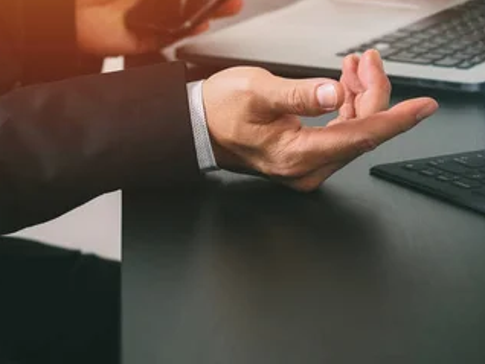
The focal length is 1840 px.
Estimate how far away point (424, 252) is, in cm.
103.3
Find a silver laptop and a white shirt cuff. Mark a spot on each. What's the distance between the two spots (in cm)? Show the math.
Silver laptop: at (388, 28), depth ≈ 140.9 cm
White shirt cuff: at (200, 128), depth ≈ 112.2 cm
Gap across the image ≈ 14.4 cm
Depth gap = 140.9 − 112.2 = 28.7 cm
Distance = √(gap across the image² + depth gap²) = √(14.4² + 28.7²) = 32.1 cm
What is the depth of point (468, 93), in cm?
128.1
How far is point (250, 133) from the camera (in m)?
1.108
